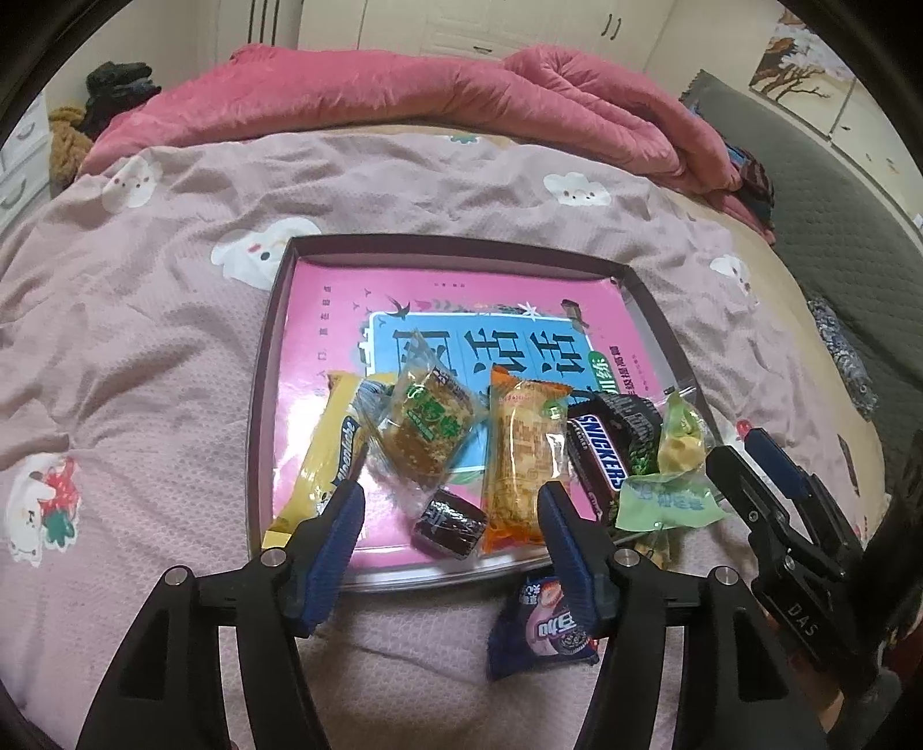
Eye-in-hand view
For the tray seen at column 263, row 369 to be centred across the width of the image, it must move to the right.
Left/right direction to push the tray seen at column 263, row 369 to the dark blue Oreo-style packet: right.
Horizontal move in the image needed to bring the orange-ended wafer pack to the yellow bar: left.
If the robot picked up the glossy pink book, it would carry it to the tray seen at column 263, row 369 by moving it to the left in the frame.
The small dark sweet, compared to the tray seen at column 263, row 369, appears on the right side in the image.
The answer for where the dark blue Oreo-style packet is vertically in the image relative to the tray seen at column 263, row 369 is down.
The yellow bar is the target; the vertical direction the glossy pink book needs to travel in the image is down.
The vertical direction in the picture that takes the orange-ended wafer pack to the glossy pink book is up.
